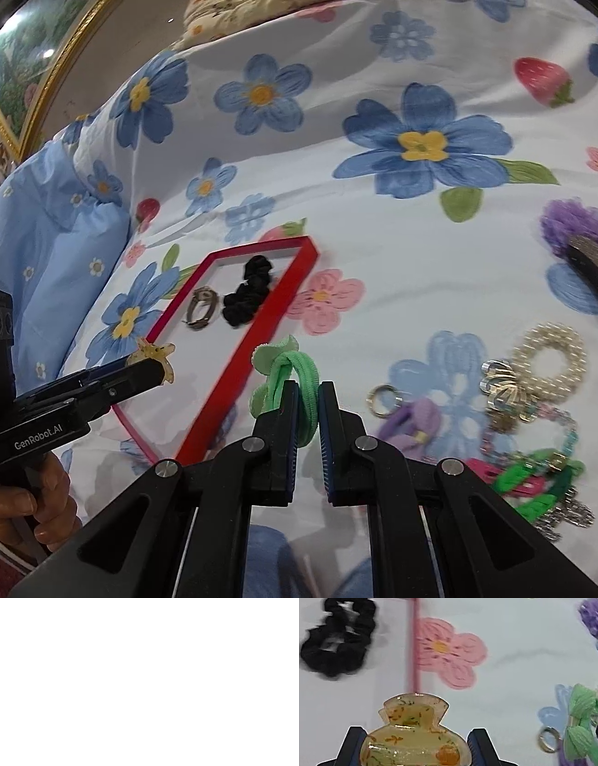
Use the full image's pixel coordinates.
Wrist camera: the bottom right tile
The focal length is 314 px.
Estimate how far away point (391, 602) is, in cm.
31.2
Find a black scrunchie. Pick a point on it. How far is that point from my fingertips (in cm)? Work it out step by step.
Where the fingertips would meet: at (416, 739), depth: about 13.1 cm
Black scrunchie: at (339, 637), depth: about 25.7 cm
Forward = object depth - fingertip depth = 25.7 - 13.1 = 12.6 cm
Right of the fingertips: about -6.5 cm
Down from the fingertips: about -5.2 cm
Straight-line distance = sqrt(forward^2 + right^2 + down^2) = sqrt(12.6^2 + (-6.5)^2 + (-5.2)^2) = 15.1 cm
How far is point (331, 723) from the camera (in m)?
0.219
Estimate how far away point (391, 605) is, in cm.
31.0
